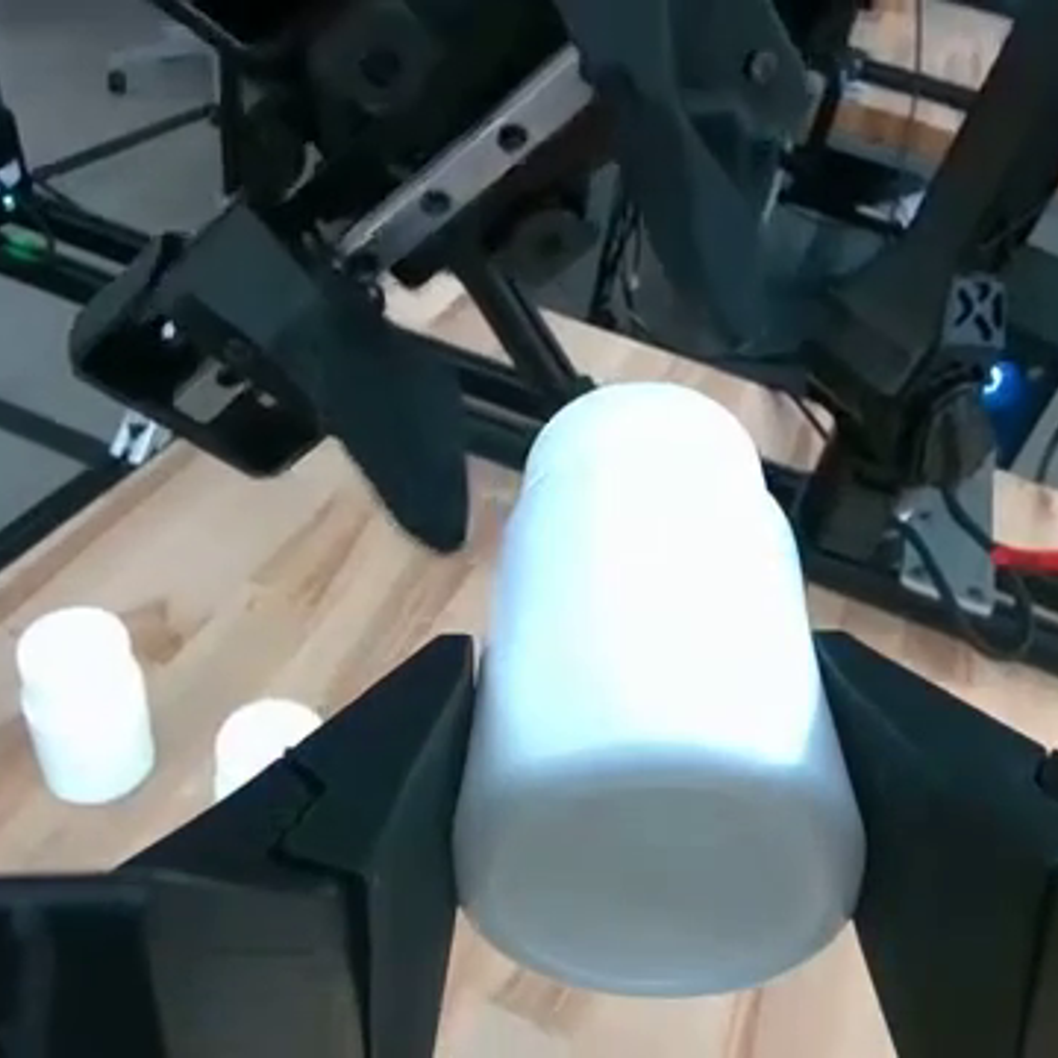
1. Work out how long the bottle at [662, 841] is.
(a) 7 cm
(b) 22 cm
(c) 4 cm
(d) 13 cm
(a)
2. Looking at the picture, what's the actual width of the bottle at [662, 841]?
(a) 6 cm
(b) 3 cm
(b)
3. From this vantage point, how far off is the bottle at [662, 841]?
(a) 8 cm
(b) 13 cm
(a)
